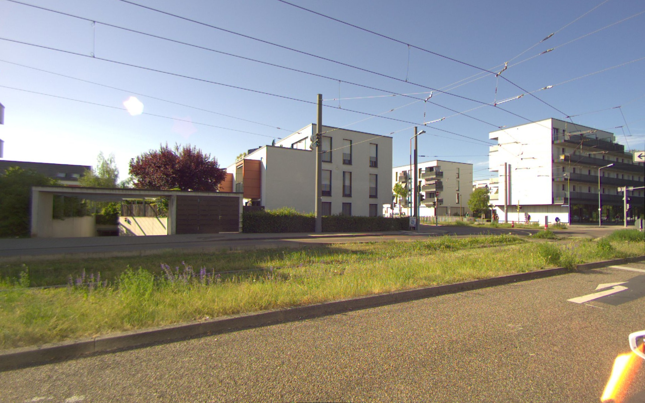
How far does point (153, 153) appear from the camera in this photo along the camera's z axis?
2800cm

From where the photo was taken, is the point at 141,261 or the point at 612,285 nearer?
the point at 612,285

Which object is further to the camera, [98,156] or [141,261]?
[98,156]

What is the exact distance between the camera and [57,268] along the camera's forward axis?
790 cm

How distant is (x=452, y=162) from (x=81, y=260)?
78.6 m

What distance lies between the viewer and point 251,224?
22.3m

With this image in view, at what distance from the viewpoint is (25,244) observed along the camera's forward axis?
44.2ft

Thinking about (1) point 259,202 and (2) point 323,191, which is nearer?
(1) point 259,202

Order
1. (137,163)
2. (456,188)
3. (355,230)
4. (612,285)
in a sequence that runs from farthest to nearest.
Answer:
(456,188) > (137,163) > (355,230) > (612,285)

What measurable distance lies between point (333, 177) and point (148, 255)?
2156 centimetres

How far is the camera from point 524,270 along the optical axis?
737 centimetres

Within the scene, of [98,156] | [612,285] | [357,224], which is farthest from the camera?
[98,156]

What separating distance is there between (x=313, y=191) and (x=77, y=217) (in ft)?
64.0

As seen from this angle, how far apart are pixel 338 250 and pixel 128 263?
629 cm

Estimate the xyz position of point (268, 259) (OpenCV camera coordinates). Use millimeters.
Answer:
(-1675, 1569, 9748)

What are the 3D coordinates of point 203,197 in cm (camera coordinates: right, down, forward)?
(-769, -36, 2091)

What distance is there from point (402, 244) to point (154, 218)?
69.1 ft

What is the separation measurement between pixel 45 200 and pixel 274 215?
13.1 meters

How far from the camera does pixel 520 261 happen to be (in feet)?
25.8

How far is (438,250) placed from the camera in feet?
39.0

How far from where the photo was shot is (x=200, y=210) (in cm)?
2083

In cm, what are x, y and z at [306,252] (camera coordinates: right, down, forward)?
(-63, 157, 1112)

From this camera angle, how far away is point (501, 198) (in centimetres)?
5986
